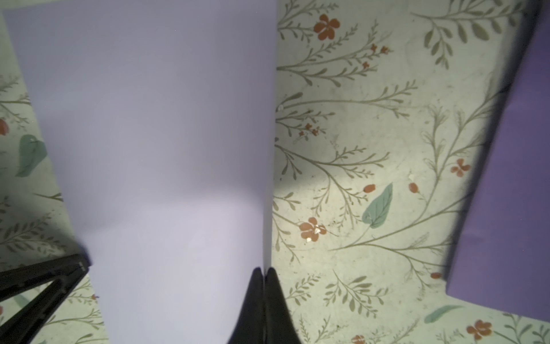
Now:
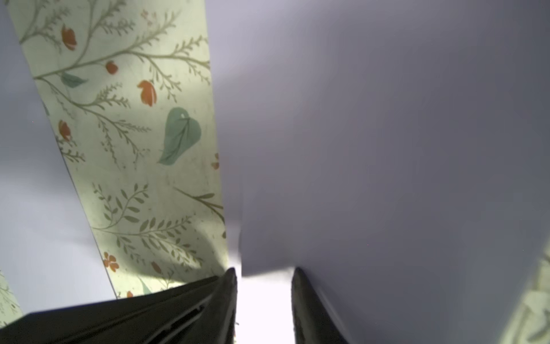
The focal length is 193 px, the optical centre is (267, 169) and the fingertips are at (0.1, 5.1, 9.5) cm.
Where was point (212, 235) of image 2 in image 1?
[69, 223]
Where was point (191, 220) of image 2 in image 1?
[51, 215]
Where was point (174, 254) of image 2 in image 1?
[40, 249]
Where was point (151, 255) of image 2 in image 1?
[18, 258]
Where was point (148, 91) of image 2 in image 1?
[1, 125]
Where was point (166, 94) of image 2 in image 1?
[16, 126]
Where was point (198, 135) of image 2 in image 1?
[46, 152]
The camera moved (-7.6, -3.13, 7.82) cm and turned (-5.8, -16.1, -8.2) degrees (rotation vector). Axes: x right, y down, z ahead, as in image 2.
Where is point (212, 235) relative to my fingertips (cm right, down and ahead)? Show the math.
In image 1: (69, 223)
Lens distortion: small
Corrected for the turn = (69, 223) rotated by (5.8, 16.1, 8.2) degrees = (156, 175)
Disparity in y = 175 − 235 = -60 px
Pixels from centre = 175 − 169 = 6 px
Depth = (focal length × move down − pixels from centre × move ahead) / disparity = (193 × (-3.13) − 6 × 7.82) / (-60) = (-604.09 − 46.92) / (-60) = -651.01 / (-60) = 10.9 cm
Right of the camera ≈ -3.1 cm
Down from the camera ≈ 3.5 cm
From the fingertips = (right, down, depth) − fingertips = (-3.1, 3.5, 10.9) − (0.1, 5.1, 9.5) = (-3.2, -1.6, 1.4) cm
Between the fingers? no
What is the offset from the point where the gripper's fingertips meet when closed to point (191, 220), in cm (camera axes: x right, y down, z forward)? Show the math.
In image 1: (51, 215)
Lens distortion: small
Corrected for the turn = (51, 215) rotated by (5.8, 16.1, 8.2) degrees = (145, 166)
Disparity in y = 166 − 220 = -54 px
Pixels from centre = 166 − 169 = -3 px
Depth = (focal length × move down − pixels from centre × move ahead) / disparity = (193 × (-3.13) − (-3) × 7.82) / (-54) = (-604.09 − (-23.46)) / (-54) = -580.63 / (-54) = 10.8 cm
Right of the camera ≈ -4.2 cm
Down from the camera ≈ 2.6 cm
From the fingertips = (right, down, depth) − fingertips = (-4.2, 2.6, 10.8) − (0.1, 5.1, 9.5) = (-4.3, -2.5, 1.3) cm
Between the fingers? no
